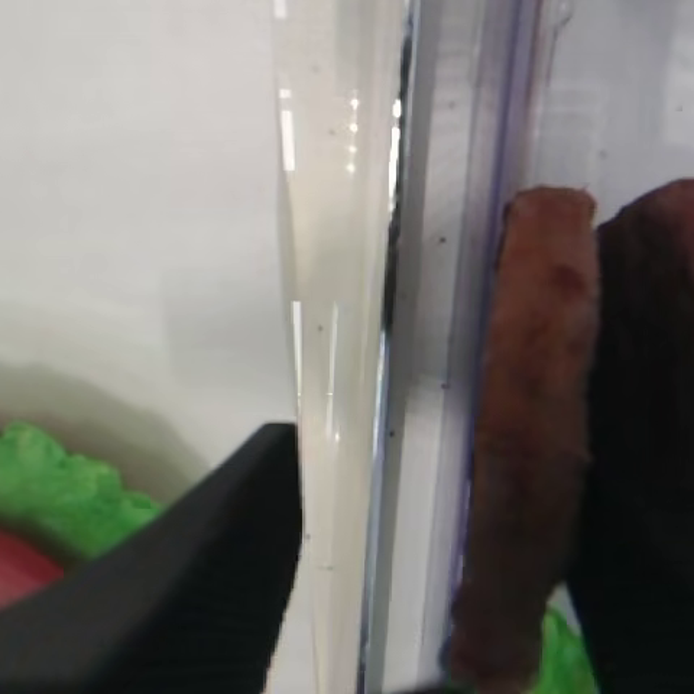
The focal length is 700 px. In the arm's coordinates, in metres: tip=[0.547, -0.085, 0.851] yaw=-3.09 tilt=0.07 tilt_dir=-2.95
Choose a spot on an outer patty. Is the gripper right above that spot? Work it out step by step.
Outer patty: at (532, 433)
Spot straight below the gripper: (412, 330)
Error right in the image ≈ 0.012 m
Error up in the image ≈ 0.019 m (as if seen from straight overhead; perspective puts the point's pixel below the landing spot)
Image right, in the arm's axes = (cos(yaw), sin(yaw)) = (cos(-3.09), sin(-3.09)) = (-0.999, -0.052)
Image up, in the arm's axes = (-sin(yaw), cos(yaw)) = (0.052, -0.999)
Move = error right * image right + error up * image up = 0.012 * (-0.999, -0.052) + 0.019 * (0.052, -0.999) = (-0.011, -0.020) m
New position = tip + move = (0.547, -0.085) + (-0.011, -0.020) = (0.536, -0.105) m
Length of the move = sqrt((-0.011)^2 + (-0.020)^2) = 0.023 m
Lined up (within 0.02 m)? 0.023 >= 0.02, so no
